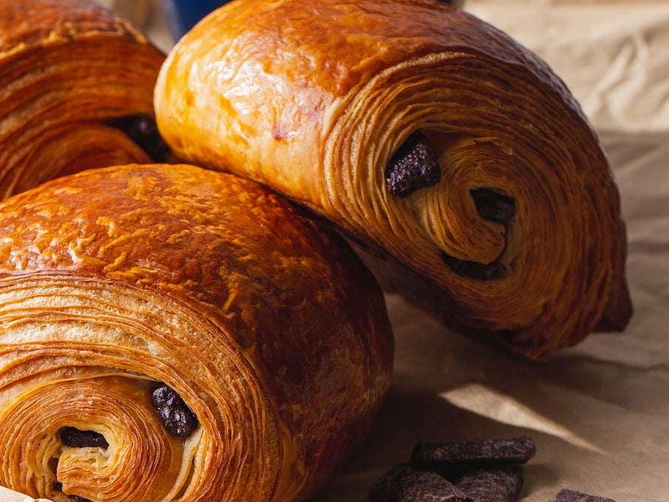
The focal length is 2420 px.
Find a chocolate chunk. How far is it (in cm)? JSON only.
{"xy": [472, 452], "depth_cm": 50.5}
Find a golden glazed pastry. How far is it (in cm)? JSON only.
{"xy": [134, 349], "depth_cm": 47.8}
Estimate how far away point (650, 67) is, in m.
0.67
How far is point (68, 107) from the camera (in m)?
0.55
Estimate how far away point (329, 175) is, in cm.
49.8
